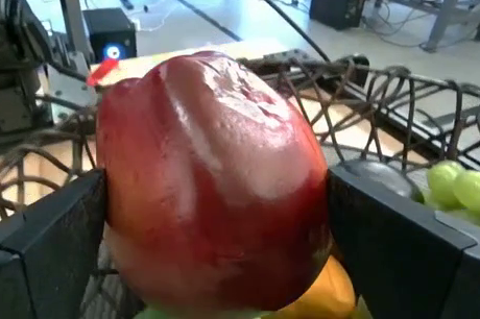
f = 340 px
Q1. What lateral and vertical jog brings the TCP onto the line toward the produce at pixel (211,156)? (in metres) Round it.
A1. That's 0.01 m left and 0.02 m up.

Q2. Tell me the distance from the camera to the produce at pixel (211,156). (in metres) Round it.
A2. About 0.09 m from the camera.

